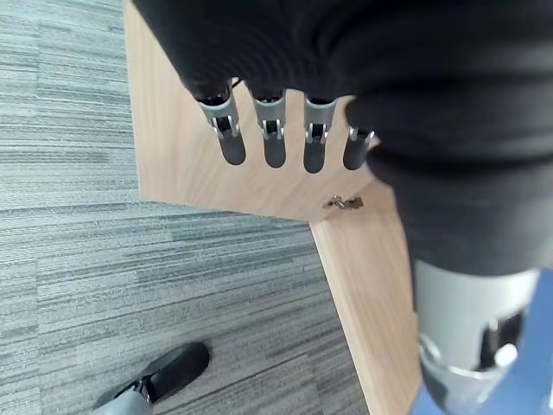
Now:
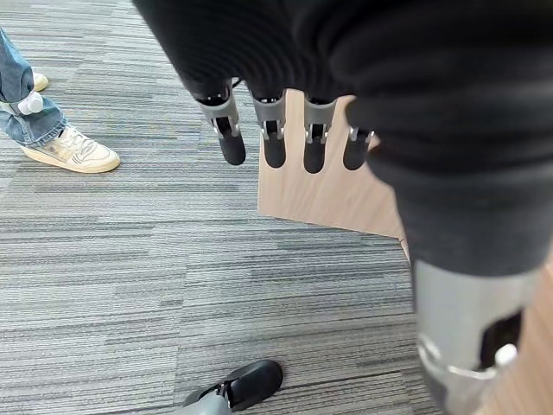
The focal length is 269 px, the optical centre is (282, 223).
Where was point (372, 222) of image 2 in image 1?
[282, 206]
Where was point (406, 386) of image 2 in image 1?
[311, 366]
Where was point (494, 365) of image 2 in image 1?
on the gripper
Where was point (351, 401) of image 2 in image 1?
[261, 395]
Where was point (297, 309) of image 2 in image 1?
[201, 311]
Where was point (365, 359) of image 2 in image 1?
[275, 348]
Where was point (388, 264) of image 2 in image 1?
[297, 247]
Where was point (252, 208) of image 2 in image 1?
[132, 187]
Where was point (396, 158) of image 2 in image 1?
on the gripper
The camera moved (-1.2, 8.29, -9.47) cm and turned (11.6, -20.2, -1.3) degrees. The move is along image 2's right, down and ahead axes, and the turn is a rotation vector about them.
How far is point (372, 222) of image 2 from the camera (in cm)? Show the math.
Same point in image 1: (282, 206)
Lens distortion: small
Without the rotation = (282, 206) rotated by (-11.6, 20.2, 1.3) degrees = (381, 263)
Parallax in y = 263 - 222 = 41 px
Pixels from centre = 263 - 223 = 40 px
Depth = (focal length × move down - pixels from centre × move ahead) / parallax = (269 × 8.29 - 40 × (-9.47)) / 41 = (2230.01 - (-378.8)) / 41 = 2608.81 / 41 = 63.6 cm
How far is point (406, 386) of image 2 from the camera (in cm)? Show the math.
Same point in image 1: (311, 366)
Lens distortion: small
Without the rotation = (311, 366) rotated by (-11.6, 20.2, 1.3) degrees = (424, 472)
Parallax in y = 472 - 386 = 86 px
Pixels from centre = 472 - 223 = 249 px
Depth = (focal length × move down - pixels from centre × move ahead) / parallax = (269 × 8.29 - 249 × (-9.47)) / 86 = (2230.01 - (-2358.03)) / 86 = 4588.04 / 86 = 53.3 cm
